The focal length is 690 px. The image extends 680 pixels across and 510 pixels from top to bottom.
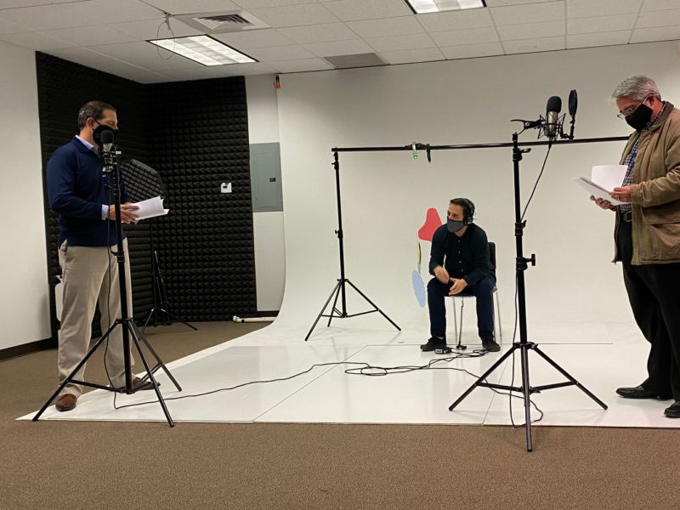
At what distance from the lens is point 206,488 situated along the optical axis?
2.54 metres

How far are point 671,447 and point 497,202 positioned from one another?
4352 mm

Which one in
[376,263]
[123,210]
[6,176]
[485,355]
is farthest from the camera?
[376,263]

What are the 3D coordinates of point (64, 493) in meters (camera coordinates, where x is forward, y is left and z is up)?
(2.59, 0.99, -0.86)

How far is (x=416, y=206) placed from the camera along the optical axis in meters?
7.01

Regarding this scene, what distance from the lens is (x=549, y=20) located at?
558 centimetres

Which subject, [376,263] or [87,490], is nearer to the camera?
[87,490]

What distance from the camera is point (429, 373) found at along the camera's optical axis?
166 inches

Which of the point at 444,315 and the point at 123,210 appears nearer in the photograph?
the point at 123,210

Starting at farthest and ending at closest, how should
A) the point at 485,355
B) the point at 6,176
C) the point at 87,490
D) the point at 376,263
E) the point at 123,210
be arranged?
the point at 376,263 > the point at 6,176 > the point at 485,355 > the point at 123,210 > the point at 87,490

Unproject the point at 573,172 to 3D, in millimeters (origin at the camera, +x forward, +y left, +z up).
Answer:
(6500, -2268, 807)

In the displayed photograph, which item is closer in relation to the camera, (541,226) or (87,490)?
(87,490)

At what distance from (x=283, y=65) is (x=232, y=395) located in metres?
4.12

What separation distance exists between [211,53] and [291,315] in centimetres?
268

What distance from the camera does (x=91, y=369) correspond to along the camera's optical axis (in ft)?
16.5

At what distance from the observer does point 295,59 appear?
6813 millimetres

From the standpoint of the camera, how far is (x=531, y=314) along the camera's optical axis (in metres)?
6.45

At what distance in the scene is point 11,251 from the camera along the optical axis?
5982 mm

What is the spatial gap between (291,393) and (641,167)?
2.22 metres

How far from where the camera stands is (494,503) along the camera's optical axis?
2.19m

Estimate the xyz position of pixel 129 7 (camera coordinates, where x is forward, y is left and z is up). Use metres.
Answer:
(5.17, 1.52, 1.80)

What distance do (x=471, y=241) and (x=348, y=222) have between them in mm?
2409

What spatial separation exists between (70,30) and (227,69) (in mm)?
1797
